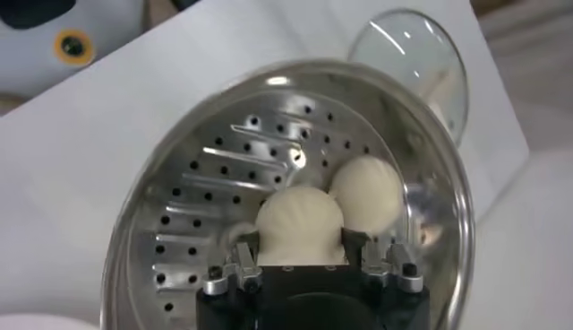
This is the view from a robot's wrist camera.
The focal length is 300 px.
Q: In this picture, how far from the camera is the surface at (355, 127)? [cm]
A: 30.0
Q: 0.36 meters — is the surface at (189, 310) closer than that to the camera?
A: Yes
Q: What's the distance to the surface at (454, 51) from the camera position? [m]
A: 0.561
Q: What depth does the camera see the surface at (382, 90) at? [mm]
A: 257
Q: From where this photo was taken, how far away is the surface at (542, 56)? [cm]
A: 100.0
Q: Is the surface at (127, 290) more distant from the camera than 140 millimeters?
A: Yes
